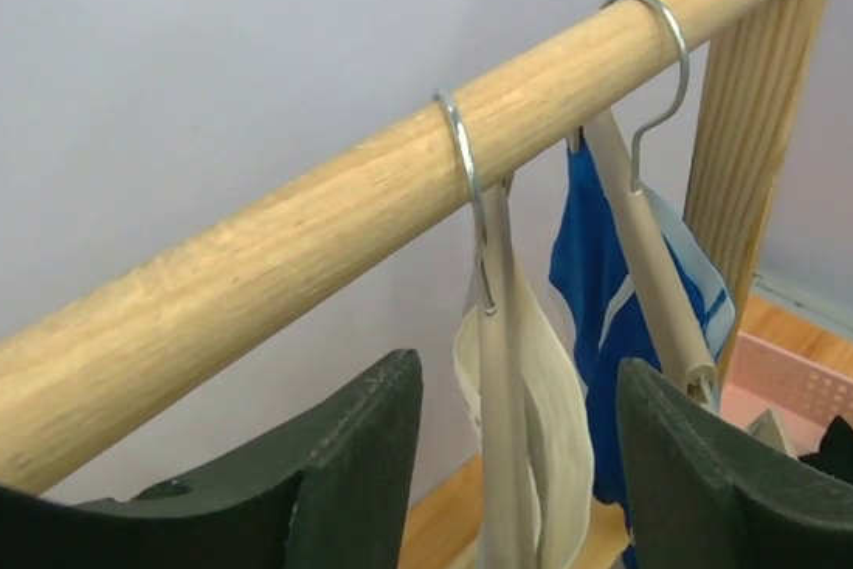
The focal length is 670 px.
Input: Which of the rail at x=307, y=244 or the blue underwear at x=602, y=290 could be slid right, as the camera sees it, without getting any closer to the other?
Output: The blue underwear.
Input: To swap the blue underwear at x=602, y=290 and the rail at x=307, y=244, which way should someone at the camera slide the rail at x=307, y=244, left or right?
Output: Right.
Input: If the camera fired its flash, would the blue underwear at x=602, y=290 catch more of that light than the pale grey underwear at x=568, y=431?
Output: No.
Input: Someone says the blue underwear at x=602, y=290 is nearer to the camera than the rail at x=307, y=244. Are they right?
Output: No.
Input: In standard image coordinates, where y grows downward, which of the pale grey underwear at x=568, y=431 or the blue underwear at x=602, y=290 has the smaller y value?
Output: The blue underwear.
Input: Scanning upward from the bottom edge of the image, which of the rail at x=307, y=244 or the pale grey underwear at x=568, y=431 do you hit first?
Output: The pale grey underwear.
